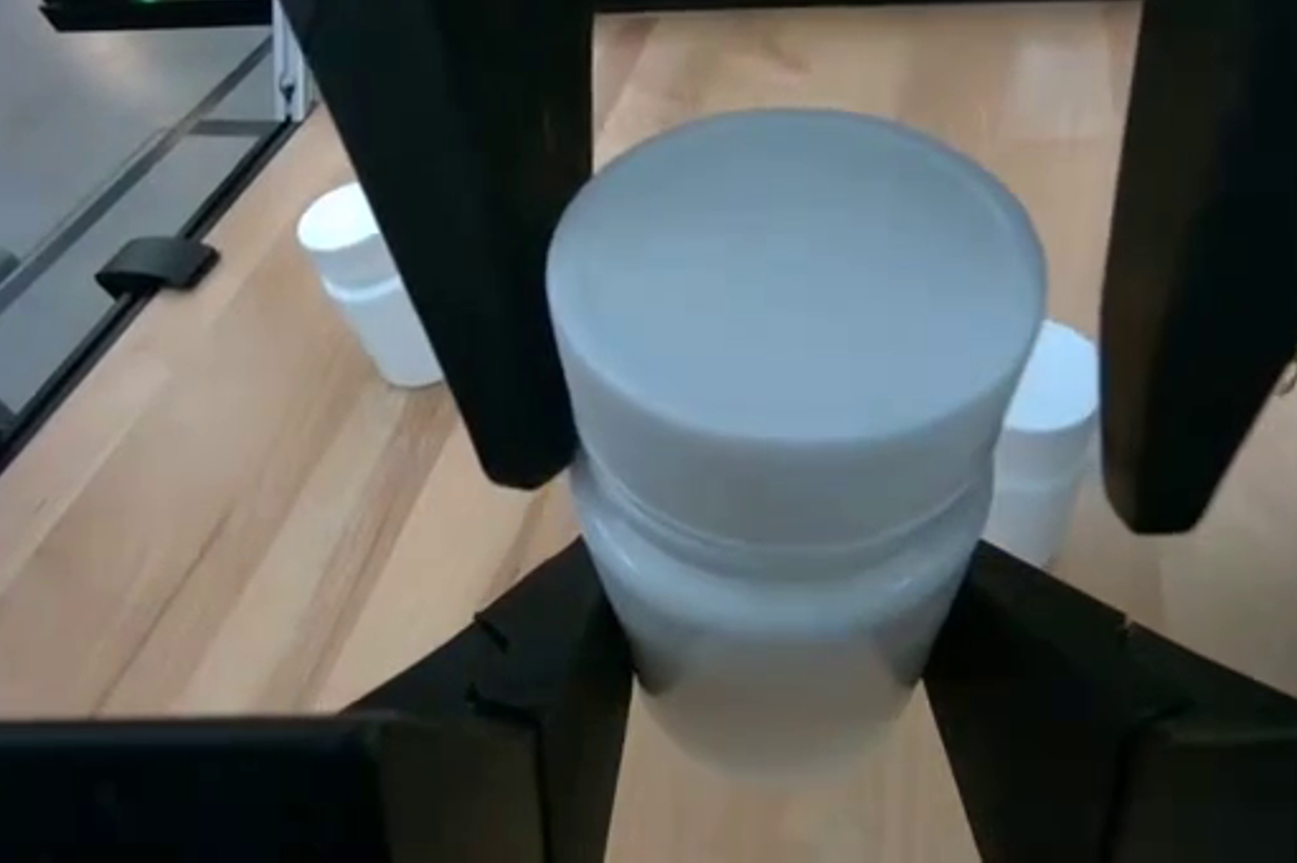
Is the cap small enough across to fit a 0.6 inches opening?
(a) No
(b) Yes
a
